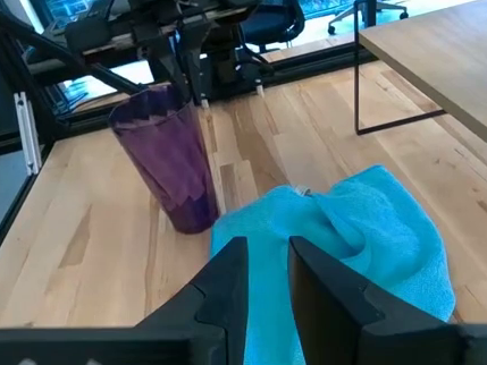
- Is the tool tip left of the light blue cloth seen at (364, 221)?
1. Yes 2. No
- 1. Yes
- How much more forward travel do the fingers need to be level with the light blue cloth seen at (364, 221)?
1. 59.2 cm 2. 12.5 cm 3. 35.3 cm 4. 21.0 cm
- 4. 21.0 cm
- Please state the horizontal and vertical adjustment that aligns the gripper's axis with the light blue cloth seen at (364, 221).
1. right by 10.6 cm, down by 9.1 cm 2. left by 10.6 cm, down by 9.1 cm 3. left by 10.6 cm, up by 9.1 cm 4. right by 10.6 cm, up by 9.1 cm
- 1. right by 10.6 cm, down by 9.1 cm
